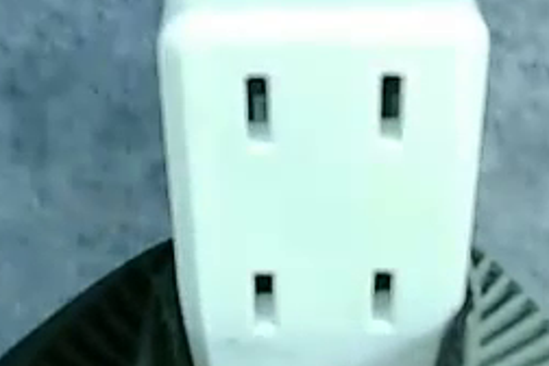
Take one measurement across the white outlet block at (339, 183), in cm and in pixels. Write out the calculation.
Real size ≈ 3.1 cm
Opposite edges: (171, 183), (476, 183)
Size in the image = 476 − 171 = 305 px
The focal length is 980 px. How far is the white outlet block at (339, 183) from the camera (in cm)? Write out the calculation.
Distance = focal length × real size ÷ size in the image = 980 × 3.1 ÷ 305 = 10.0 cm
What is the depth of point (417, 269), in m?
0.104
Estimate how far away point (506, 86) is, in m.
0.124
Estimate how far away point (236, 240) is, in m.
0.102
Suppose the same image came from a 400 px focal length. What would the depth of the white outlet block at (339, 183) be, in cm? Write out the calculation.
Distance = focal length × real size ÷ size in the image = 400 × 3.1 ÷ 305 = 4.1 cm
